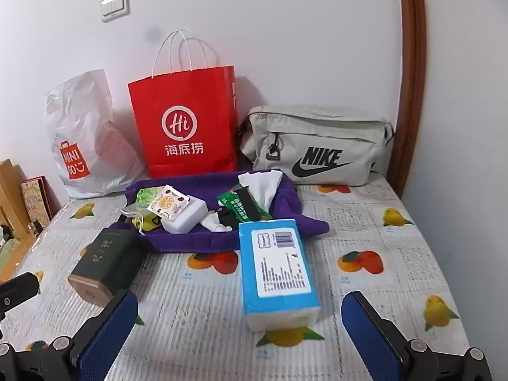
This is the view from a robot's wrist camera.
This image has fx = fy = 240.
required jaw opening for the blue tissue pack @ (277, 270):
8.7 cm
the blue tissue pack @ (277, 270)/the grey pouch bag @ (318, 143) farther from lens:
the grey pouch bag
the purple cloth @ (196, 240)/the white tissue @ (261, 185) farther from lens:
the white tissue
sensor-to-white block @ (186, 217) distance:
43.6 cm
